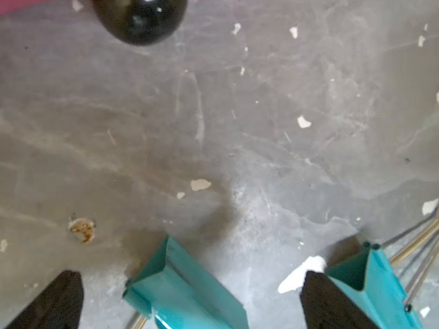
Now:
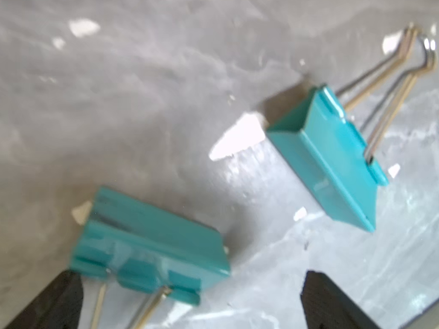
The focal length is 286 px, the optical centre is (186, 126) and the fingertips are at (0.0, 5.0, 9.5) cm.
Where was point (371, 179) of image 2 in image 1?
[408, 323]
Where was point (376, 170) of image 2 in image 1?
[413, 317]
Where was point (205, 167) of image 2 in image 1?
[274, 298]
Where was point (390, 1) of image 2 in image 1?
[431, 175]
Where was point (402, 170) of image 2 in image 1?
[431, 311]
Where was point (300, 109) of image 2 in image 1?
[356, 264]
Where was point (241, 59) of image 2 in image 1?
[312, 214]
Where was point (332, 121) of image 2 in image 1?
[381, 274]
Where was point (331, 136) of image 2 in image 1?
[380, 287]
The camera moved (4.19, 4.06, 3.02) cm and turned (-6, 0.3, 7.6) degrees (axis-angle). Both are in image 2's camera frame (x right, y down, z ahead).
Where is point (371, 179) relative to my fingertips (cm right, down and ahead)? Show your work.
Match in image 1: (408, 323)
Lens distortion: small, but non-square pixels can throw off triangulation
Depth: about 11.6 cm
Right of the camera = (x - centre x) * depth / focal length = (371 - 186) * 11.6 / 286 = 7.5 cm
Down from the camera = (y - centre y) * depth / focal length = (179 - 126) * 11.6 / 286 = 2.1 cm
Offset = (right, down, depth) - fingertips = (7.5, 2.1, 11.6) - (0.0, 5.0, 9.5) = (7.5, -2.9, 2.1) cm
If I closed now, would that point be between the fingertips? no
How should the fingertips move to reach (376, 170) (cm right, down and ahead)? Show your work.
Match in image 1: (413, 317)
Lens distortion: small, but non-square pixels can throw off triangulation
Depth: about 11.7 cm
Right of the camera = (x - centre x) * depth / focal length = (376 - 186) * 11.7 / 286 = 7.8 cm
Down from the camera = (y - centre y) * depth / focal length = (170 - 126) * 11.7 / 286 = 1.8 cm
Offset = (right, down, depth) - fingertips = (7.8, 1.8, 11.7) - (0.0, 5.0, 9.5) = (7.8, -3.2, 2.2) cm
If I closed now, would that point be between the fingertips? no
